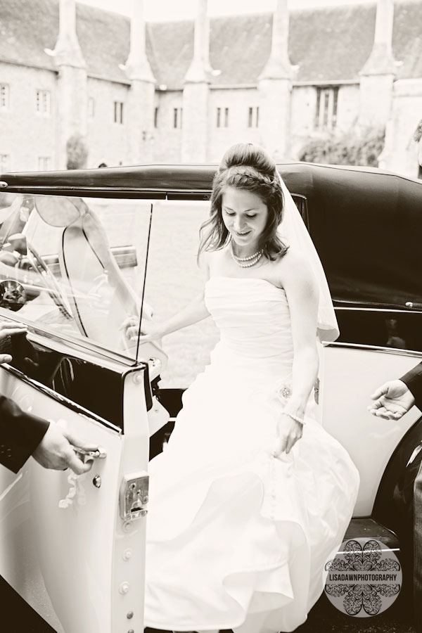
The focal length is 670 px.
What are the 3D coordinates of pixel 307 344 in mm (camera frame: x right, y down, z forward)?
(363, 104, 2502)

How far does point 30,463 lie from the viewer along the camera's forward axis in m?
2.22

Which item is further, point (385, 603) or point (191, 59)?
point (191, 59)

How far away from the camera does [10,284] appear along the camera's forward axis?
3.01 metres

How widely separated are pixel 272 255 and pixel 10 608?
1.95 m

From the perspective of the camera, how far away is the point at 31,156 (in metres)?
39.9

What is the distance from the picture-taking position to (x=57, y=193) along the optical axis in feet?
10.3

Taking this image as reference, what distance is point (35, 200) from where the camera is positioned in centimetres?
310

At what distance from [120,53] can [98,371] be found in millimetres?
47522

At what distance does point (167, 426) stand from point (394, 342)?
1.28 m

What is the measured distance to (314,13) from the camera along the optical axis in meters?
45.8

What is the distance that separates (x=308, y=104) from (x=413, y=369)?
139 feet

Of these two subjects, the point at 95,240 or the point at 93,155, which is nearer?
the point at 95,240

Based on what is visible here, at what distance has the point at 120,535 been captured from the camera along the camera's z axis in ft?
5.97

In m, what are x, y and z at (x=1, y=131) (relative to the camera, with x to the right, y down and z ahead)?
(-12.16, -10.69, 38.56)

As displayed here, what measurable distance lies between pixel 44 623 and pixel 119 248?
1657 mm

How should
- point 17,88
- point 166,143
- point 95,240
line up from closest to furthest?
point 95,240, point 17,88, point 166,143

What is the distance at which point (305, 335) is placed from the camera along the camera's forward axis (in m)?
2.50

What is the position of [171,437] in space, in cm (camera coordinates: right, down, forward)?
(-16, 49, 269)

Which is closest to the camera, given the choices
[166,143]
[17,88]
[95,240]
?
[95,240]

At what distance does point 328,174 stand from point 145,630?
2215mm

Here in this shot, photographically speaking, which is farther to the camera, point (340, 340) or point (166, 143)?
point (166, 143)

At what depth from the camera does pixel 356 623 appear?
302cm
